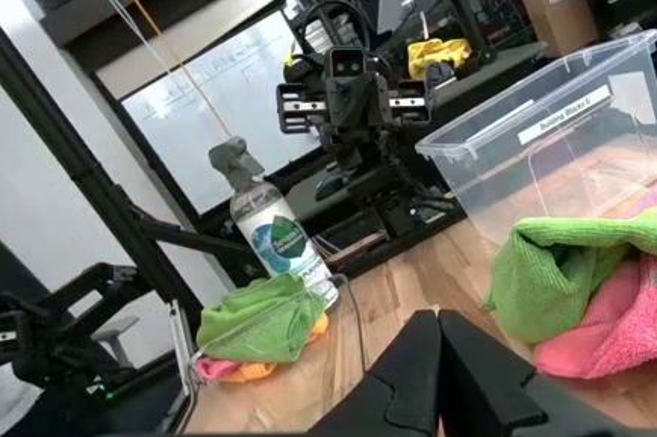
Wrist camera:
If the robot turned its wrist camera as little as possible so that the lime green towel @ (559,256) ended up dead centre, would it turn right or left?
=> Right
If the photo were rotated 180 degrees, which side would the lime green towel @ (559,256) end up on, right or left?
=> Left
